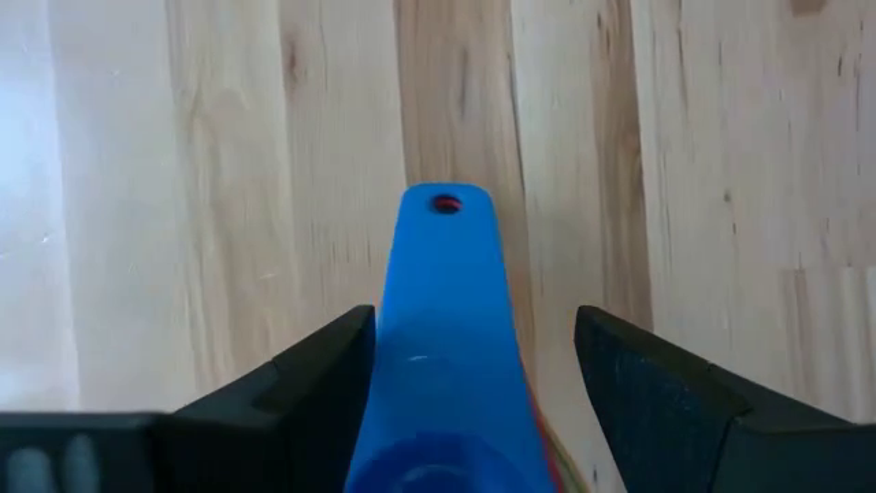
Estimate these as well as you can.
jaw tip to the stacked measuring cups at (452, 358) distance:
14 millimetres
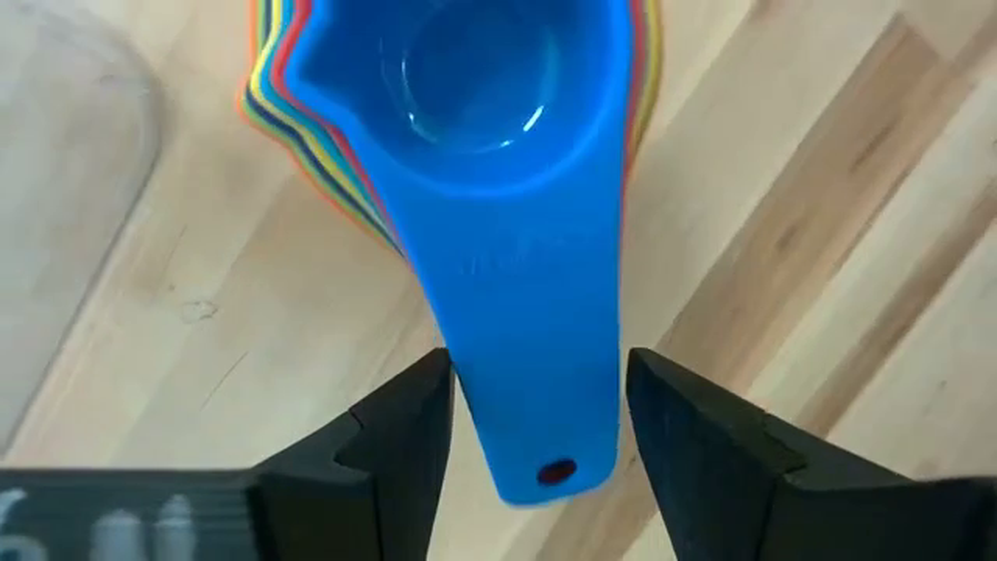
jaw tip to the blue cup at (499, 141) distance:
50 millimetres
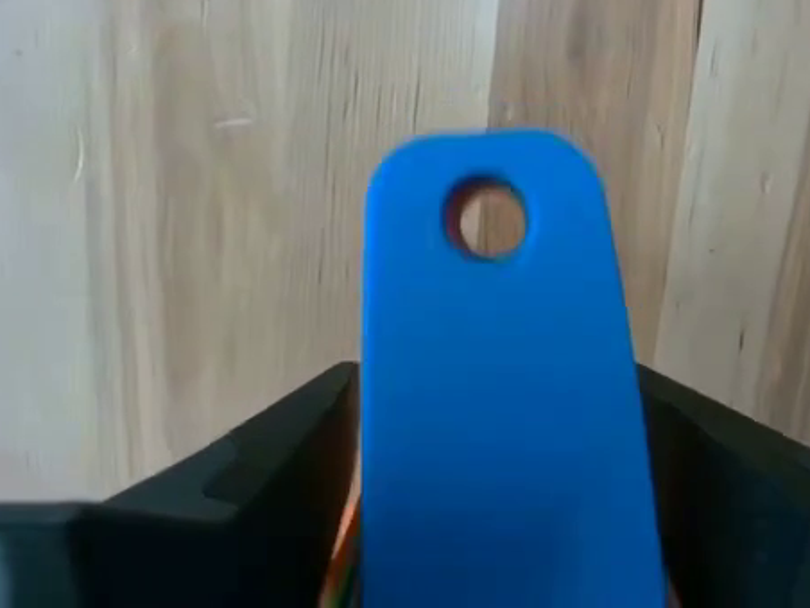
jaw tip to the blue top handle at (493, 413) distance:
38 millimetres
